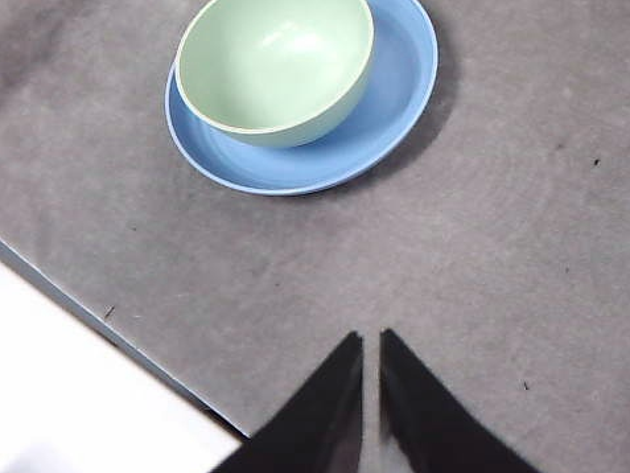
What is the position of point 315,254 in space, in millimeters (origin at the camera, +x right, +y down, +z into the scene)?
(0, 12, 390)

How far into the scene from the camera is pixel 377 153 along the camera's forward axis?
399 mm

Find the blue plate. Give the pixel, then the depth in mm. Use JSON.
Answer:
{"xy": [399, 65], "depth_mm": 421}

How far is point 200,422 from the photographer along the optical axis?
1.205ft

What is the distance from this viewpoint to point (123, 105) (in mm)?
489

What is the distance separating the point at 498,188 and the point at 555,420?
14.3 cm

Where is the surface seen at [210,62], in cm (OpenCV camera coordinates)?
(-7.6, -12.7, 43.7)

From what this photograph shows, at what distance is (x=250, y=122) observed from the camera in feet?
1.425

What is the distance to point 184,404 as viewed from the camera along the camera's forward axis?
0.374 m

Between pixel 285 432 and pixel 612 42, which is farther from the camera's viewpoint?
pixel 612 42

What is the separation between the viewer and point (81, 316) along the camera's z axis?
16.53 inches

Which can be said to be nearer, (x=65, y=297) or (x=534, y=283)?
(x=534, y=283)

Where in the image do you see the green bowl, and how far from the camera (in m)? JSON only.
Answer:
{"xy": [275, 53], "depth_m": 0.451}

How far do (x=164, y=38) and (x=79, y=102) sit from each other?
86 mm

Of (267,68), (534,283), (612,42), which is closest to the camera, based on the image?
(534,283)

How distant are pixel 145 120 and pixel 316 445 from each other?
43.4 cm

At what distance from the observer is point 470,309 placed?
0.348 meters

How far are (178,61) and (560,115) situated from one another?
262mm

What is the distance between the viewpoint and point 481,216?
14.55 inches
